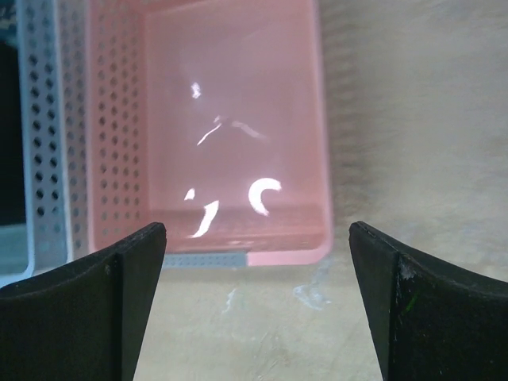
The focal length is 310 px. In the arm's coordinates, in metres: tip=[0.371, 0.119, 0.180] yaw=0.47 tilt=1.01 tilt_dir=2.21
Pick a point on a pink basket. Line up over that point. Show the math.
Pink basket: pixel (205, 122)
Where the gripper would land: (301, 226)
Offset right in the image ≈ -0.104 m
Offset up in the image ≈ 0.113 m
Image right, in the arm's axes = (cos(yaw), sin(yaw)) = (cos(0.47), sin(0.47)) = (0.892, 0.453)
Image up, in the arm's axes = (-sin(yaw), cos(yaw)) = (-0.453, 0.892)
Move = offset right × image right + offset up × image up = -0.104 × (0.892, 0.453) + 0.113 × (-0.453, 0.892) = (-0.144, 0.054) m
Goal = tip + move = (0.371, 0.119) + (-0.144, 0.054) = (0.227, 0.173) m
Length of the move = √((-0.144)² + 0.054²) = 0.154 m
Lined up before the move (within 0.02 m)? 0.154 ≥ 0.02, so no
